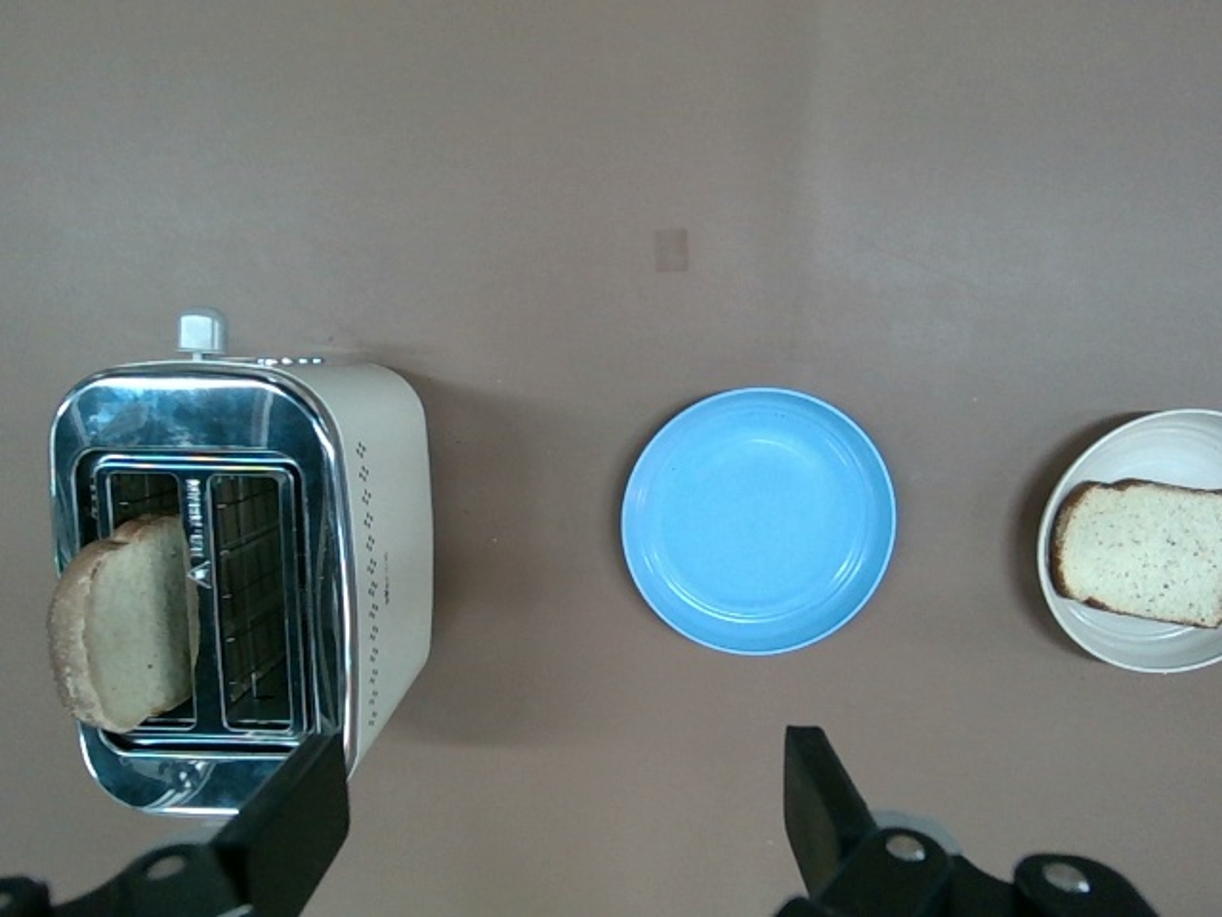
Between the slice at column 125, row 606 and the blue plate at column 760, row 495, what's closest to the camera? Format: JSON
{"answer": "slice"}
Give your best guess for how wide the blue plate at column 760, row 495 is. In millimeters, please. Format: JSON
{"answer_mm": 197}
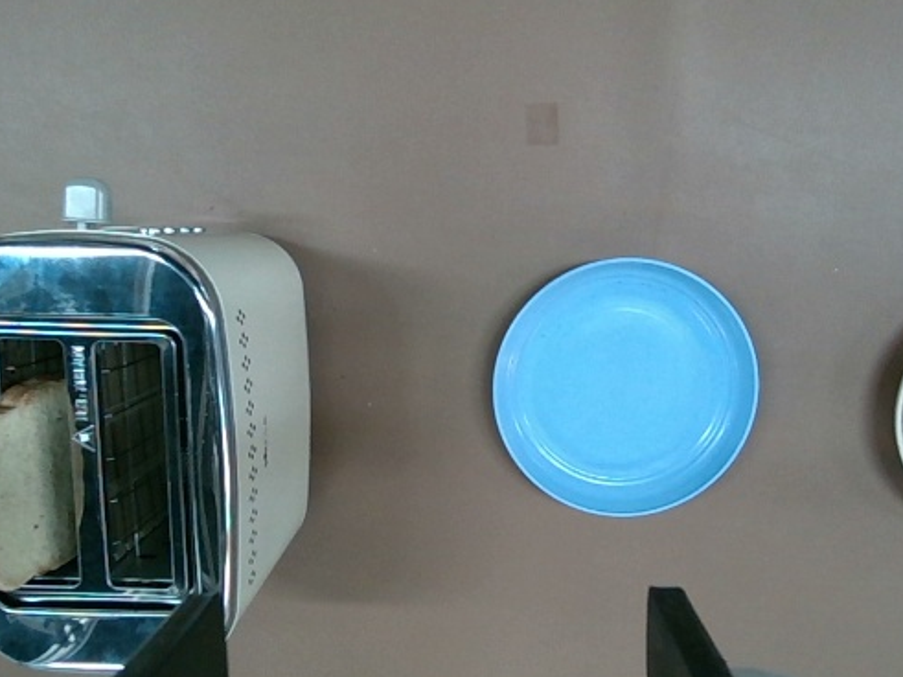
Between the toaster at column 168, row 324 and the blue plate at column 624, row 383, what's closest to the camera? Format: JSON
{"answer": "toaster"}
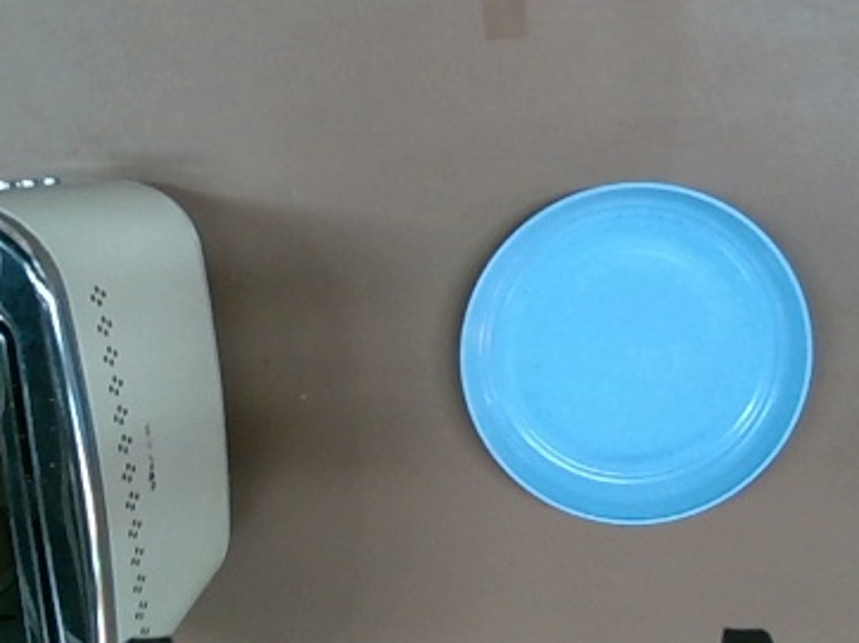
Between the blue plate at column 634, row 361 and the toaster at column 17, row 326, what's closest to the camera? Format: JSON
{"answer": "toaster"}
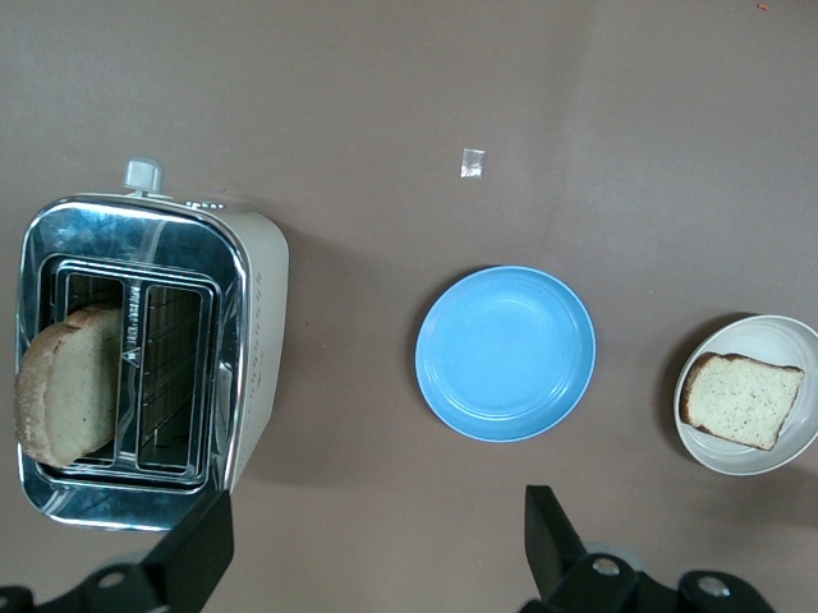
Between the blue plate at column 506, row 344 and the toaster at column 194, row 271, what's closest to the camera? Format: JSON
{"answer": "toaster"}
